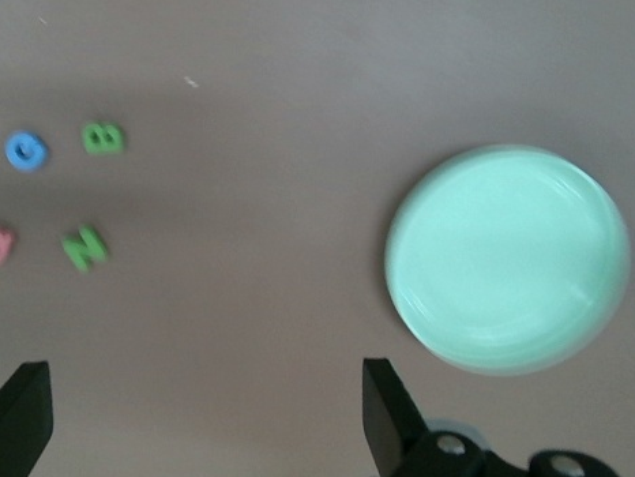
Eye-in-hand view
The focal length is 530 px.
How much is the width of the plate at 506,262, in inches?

7.9

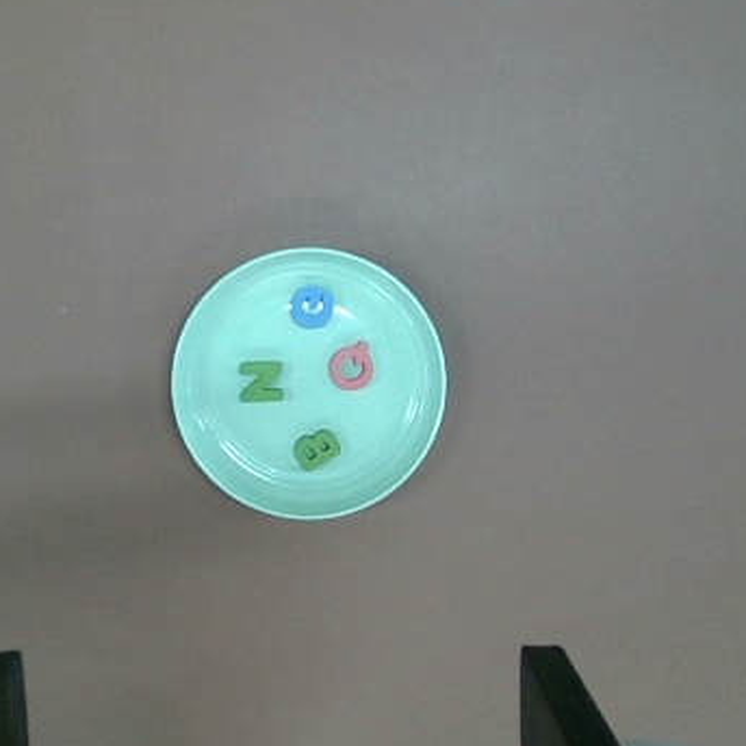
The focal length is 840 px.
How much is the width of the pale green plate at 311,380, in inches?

7.8

